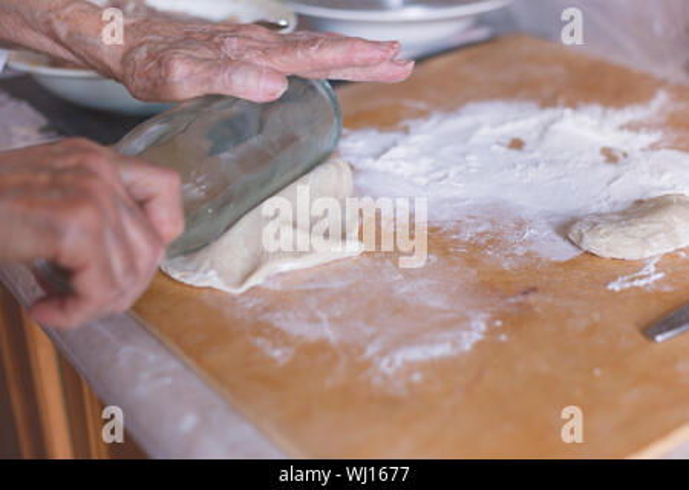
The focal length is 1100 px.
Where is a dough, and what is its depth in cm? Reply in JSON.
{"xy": [250, 250], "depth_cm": 63.3}
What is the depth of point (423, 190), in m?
0.714
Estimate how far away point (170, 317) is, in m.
0.597
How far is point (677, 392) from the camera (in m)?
0.550
